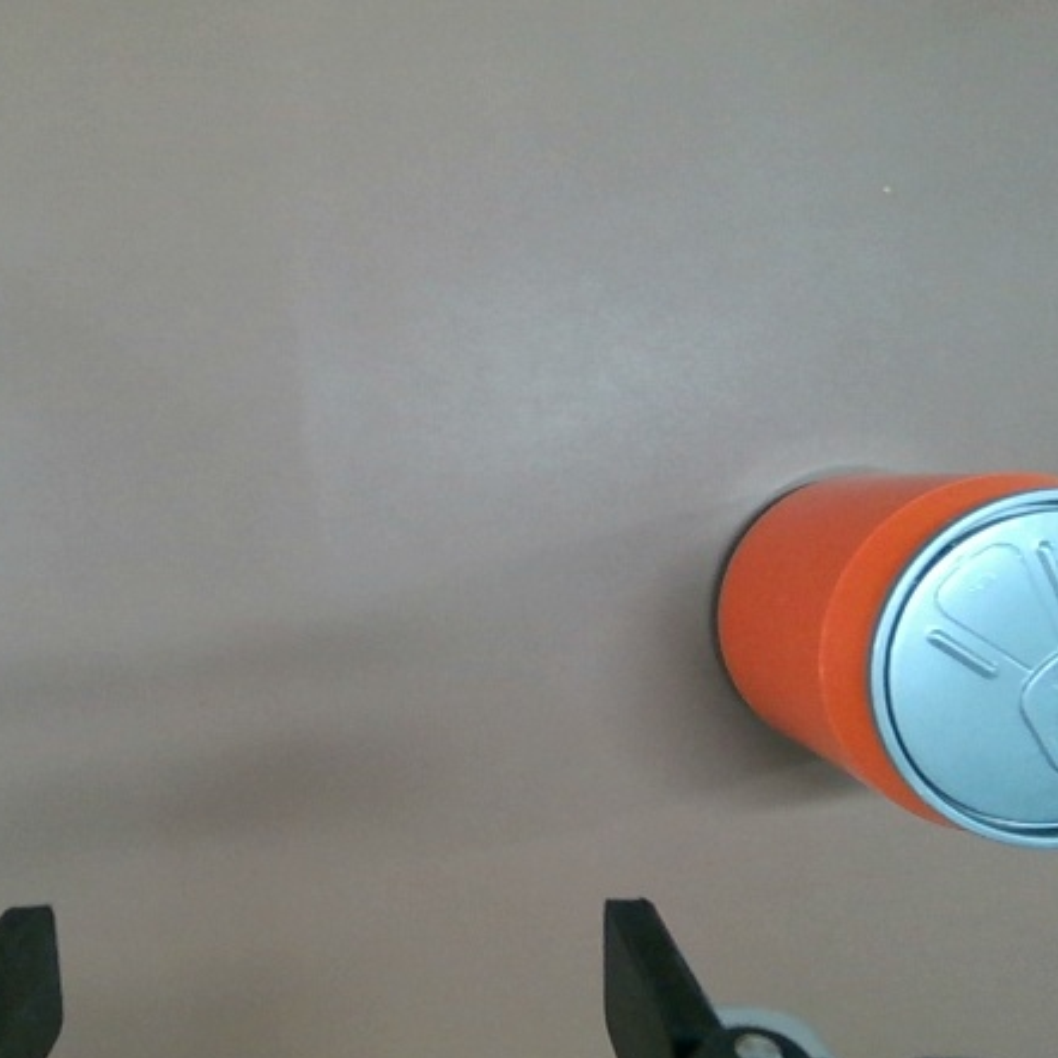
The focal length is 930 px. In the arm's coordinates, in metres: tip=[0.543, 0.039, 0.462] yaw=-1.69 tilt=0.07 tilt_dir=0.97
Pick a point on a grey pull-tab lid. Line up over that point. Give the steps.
Grey pull-tab lid: pixel (1013, 652)
Where the gripper would land: (415, 608)
Error right in the picture ≈ 0.284 m
Error up in the picture ≈ 0.001 m
Picture right, in the arm's axes = (cos(yaw), sin(yaw)) = (cos(-1.69), sin(-1.69)) = (-0.119, -0.993)
Picture up, in the arm's axes = (-sin(yaw), cos(yaw)) = (0.993, -0.119)
Move = error right × picture right + error up × picture up = 0.284 × (-0.119, -0.993) + 0.001 × (0.993, -0.119) = (-0.033, -0.282) m
New position = tip + move = (0.543, 0.039) + (-0.033, -0.282) = (0.510, -0.243) m
Distance to move = √((-0.033)² + (-0.282)²) = 0.284 m
Already lined up (within 0.02 m)? 0.284 ≥ 0.02, so no
